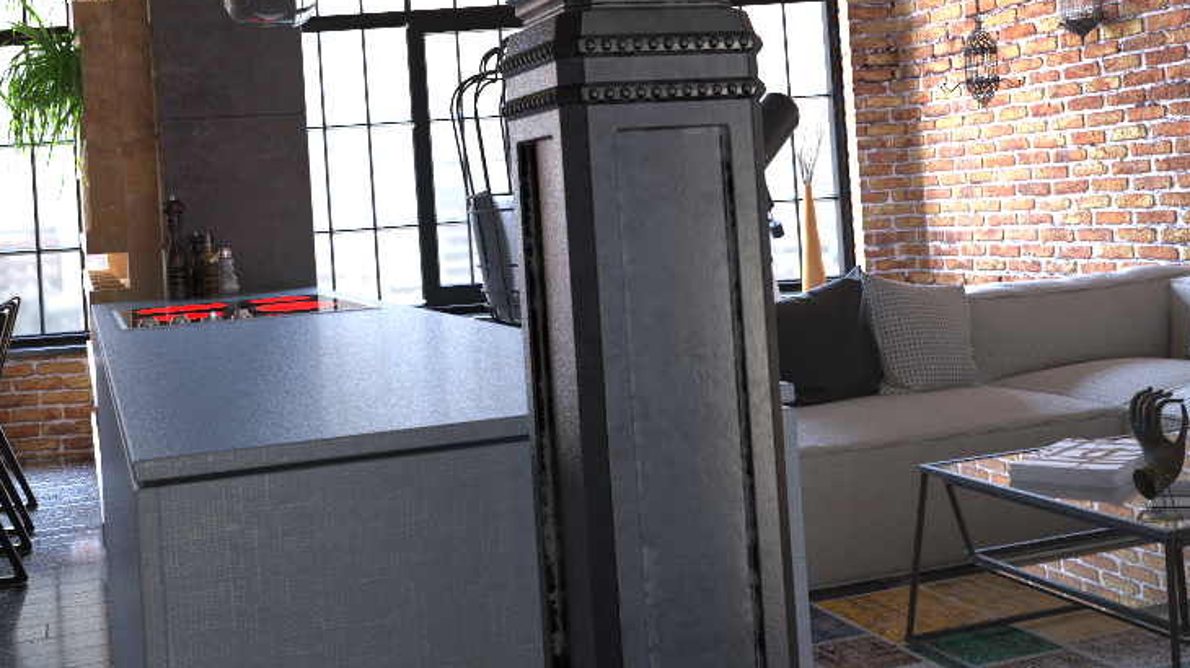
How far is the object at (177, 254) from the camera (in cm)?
390.2
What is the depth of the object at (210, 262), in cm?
394.3
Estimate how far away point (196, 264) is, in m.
3.979
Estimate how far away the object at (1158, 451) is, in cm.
256.1
